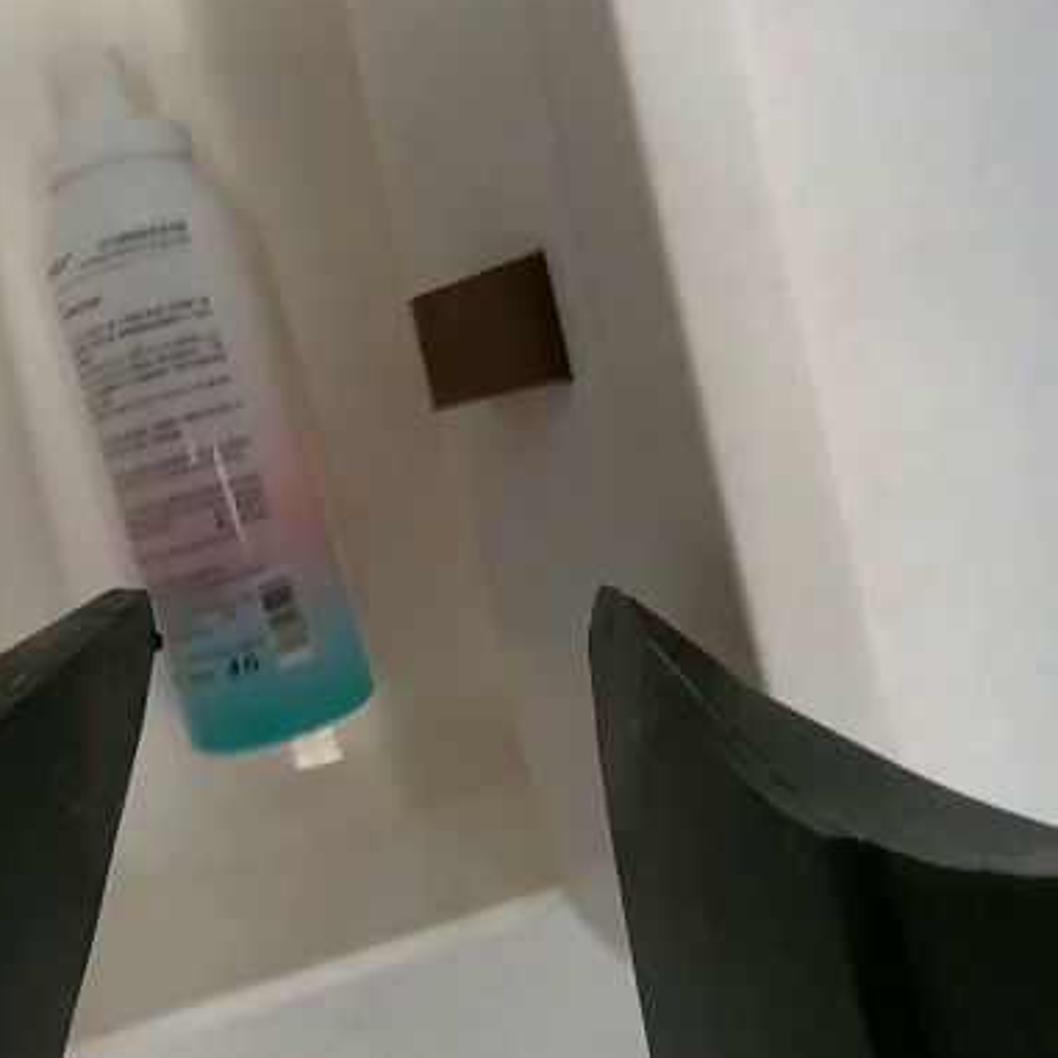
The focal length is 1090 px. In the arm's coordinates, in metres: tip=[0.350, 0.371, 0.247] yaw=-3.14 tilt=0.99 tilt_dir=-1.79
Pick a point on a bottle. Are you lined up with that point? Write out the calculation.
Bottle: at (192, 476)
Going straight down, the gripper lands at: (246, 593)
Error right in the picture: about -0.012 m
Error up in the picture: about 0.025 m
Picture right, in the arm's axes = (cos(yaw), sin(yaw)) = (cos(-3.14), sin(-3.14)) = (-1.000, -0.002)
Picture up, in the arm's axes = (-sin(yaw), cos(yaw)) = (0.002, -1.000)
Move = error right * picture right + error up * picture up = -0.012 * (-1.000, -0.002) + 0.025 * (0.002, -1.000) = (0.012, -0.025) m
Goal = tip + move = (0.350, 0.371) + (0.012, -0.025) = (0.362, 0.346) m
Distance to move = sqrt(0.012^2 + (-0.025)^2) = 0.028 m
Lined up (within 0.02 m)? 0.028 >= 0.02, so no
